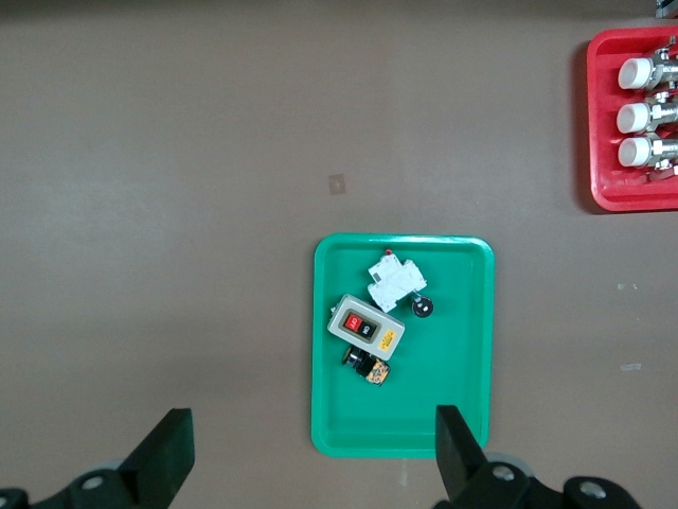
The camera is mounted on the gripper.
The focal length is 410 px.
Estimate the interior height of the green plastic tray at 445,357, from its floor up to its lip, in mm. 25
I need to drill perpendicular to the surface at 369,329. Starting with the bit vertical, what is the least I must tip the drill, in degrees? 5
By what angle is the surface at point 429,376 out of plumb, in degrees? 89
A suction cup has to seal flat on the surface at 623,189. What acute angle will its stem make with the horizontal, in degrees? 86
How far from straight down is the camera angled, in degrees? 2
